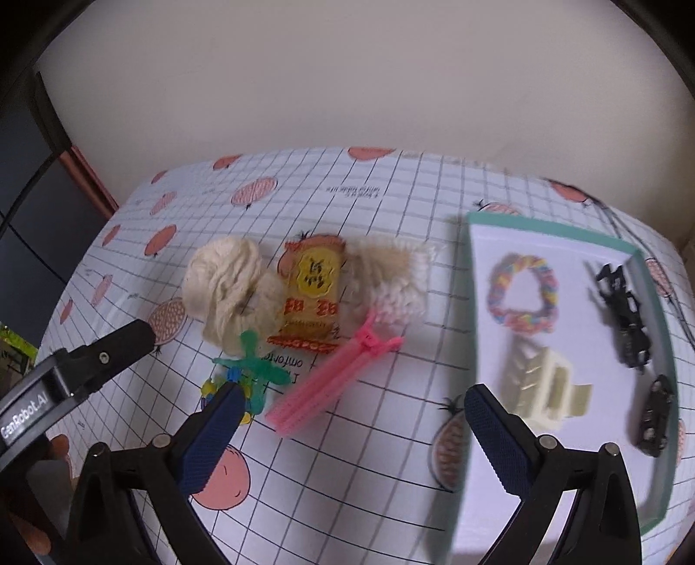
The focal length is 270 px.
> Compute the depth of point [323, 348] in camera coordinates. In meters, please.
approximately 0.193 meters
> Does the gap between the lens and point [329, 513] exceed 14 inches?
no
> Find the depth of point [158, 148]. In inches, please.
approximately 18.7 inches
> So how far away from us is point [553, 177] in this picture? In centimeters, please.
approximately 29.1 centimeters
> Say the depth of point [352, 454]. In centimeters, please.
approximately 16.3 centimeters
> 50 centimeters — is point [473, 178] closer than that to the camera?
yes
